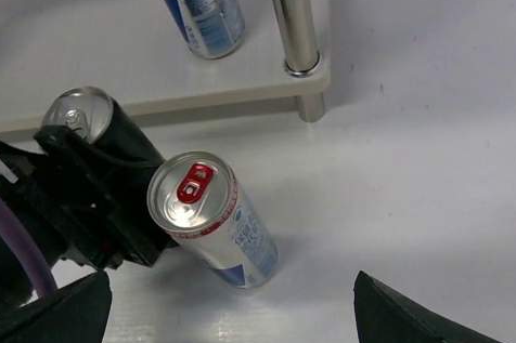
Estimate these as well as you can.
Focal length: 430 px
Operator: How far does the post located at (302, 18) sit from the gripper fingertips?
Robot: 21.4cm
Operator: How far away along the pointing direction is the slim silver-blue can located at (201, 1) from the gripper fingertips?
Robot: 24.1cm
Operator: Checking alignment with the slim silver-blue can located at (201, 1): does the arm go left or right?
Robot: left
